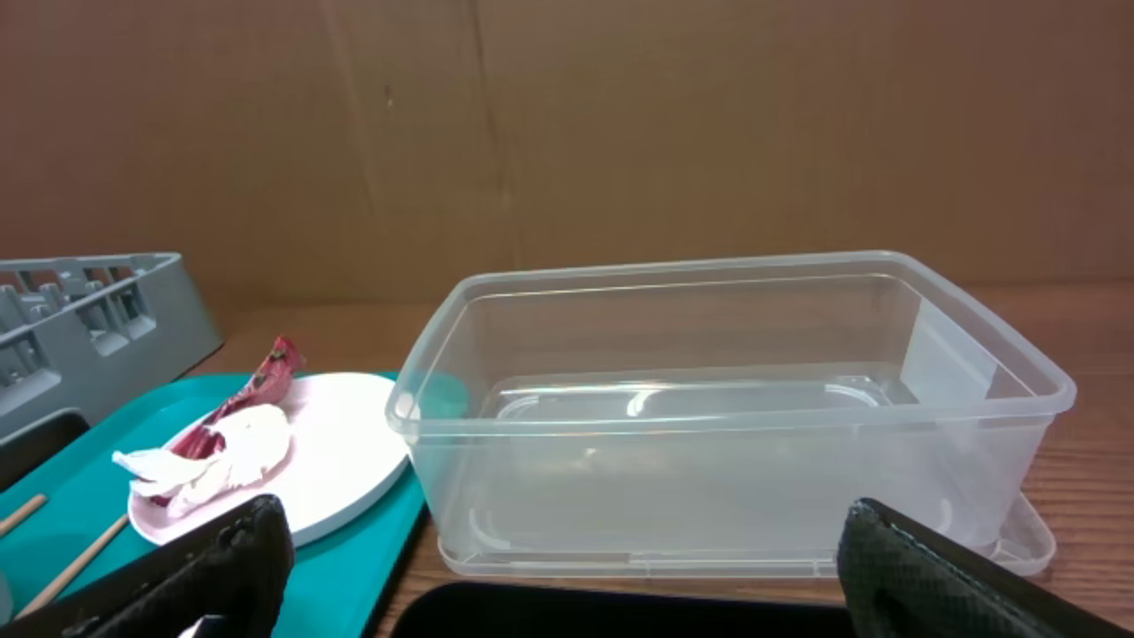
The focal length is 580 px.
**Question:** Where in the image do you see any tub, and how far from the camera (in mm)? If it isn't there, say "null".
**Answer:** <727, 417>, 252 millimeters

